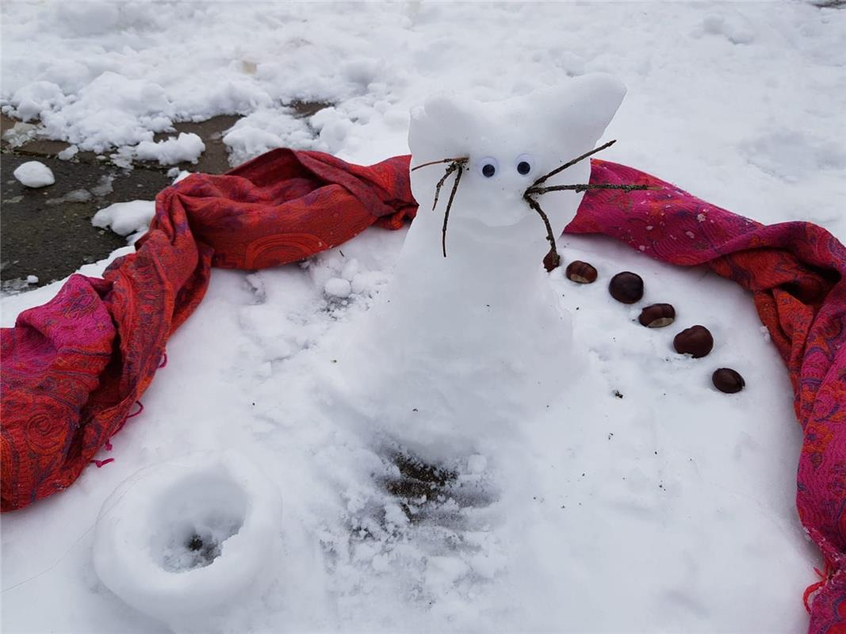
Estimate how far the snow sculpture of a cat located at <485, 277> lies from the twig whisker located at <572, 162> in the physical scene. Give it in mm. Leave out the unit.
130

how far between point <521, 127> and point <166, 540>
Give it in mm. Leave out the unit.
448

What is the distance between the camera and the snow sculpture of a cat? Give it in mm. Leave out the unit.
726

Find the distance between the twig whisker located at <572, 162> and the camera. Give it in mm. Leave out the unit.
646

What is the distance between the camera and point <166, 540>? Give it in mm. Leave out the unit.
716

What distance separates point <513, 497> from the camera? Give it in mm. Leave out the unit.
779

Check whether point <460, 458> lies at a greater depth than point <521, 127>. Write 1 for yes and 0 for no.
1

